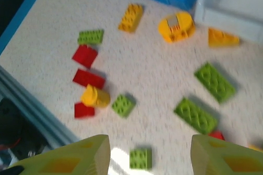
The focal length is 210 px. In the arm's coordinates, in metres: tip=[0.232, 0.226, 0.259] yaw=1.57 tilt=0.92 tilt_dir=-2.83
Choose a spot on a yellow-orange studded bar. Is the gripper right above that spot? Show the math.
Yellow-orange studded bar: at (130, 17)
Spot straight below the gripper: (211, 150)
Offset right in the picture: about -0.126 m
Offset up in the picture: about 0.257 m
Picture right, in the arm's axes = (cos(yaw), sin(yaw)) = (cos(1.57), sin(1.57)) = (0.001, 1.000)
Picture up, in the arm's axes = (-sin(yaw), cos(yaw)) = (-1.000, 0.001)
Move = offset right * picture right + offset up * picture up = -0.126 * (0.001, 1.000) + 0.257 * (-1.000, 0.001) = (-0.257, -0.126) m
New position = tip + move = (0.232, 0.226) + (-0.257, -0.126) = (-0.025, 0.100) m
Distance to move = sqrt((-0.257)^2 + (-0.126)^2) = 0.286 m
Lined up (within 0.02 m)? 0.286 >= 0.02, so no
